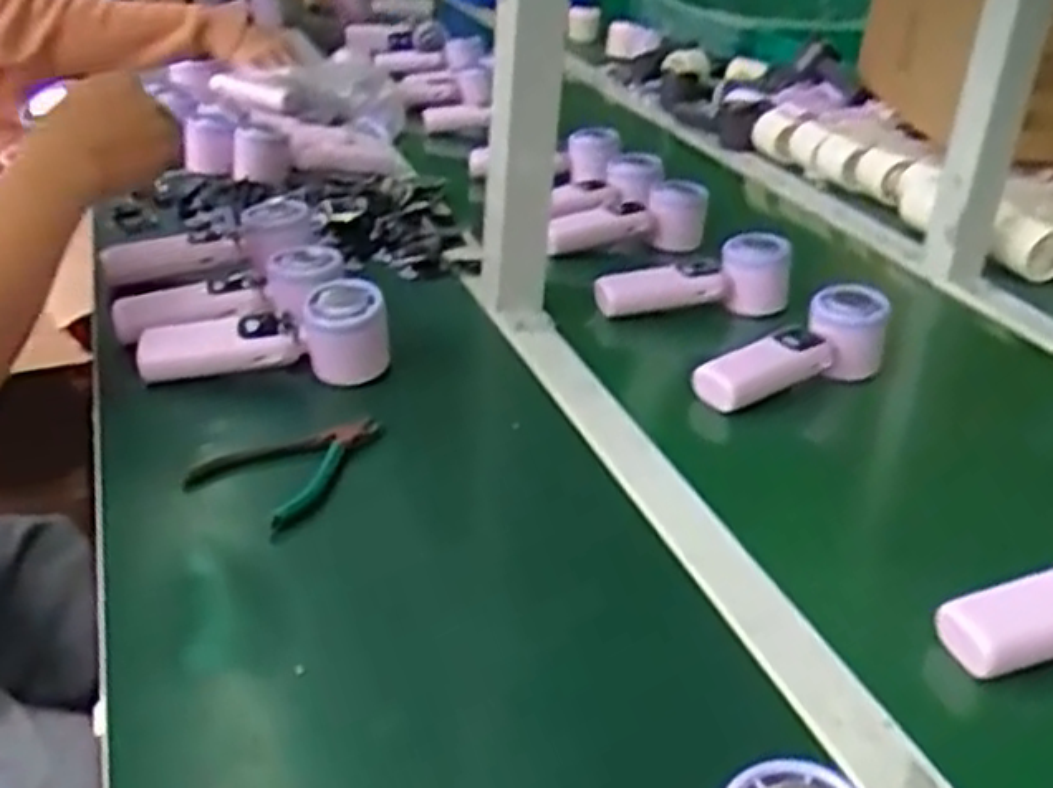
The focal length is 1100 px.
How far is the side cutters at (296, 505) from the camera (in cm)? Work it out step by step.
Opposite edges: (182, 484), (380, 435)
Actual span ~ 12.6 cm
Span in pixels = sqrt((380 - 182)**2 + (484 - 435)**2) = 204 px
Depth = focal length * actual span / span in pixels = 1100 * 12.6 / 204 = 67.9 cm
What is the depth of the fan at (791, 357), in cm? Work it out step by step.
Opposite edges: (692, 372), (889, 323)
Actual span ~ 15.2 cm
Span in pixels = sqrt((889 - 692)**2 + (372 - 323)**2) = 203 px
Depth = focal length * actual span / span in pixels = 1100 * 15.2 / 203 = 82.4 cm
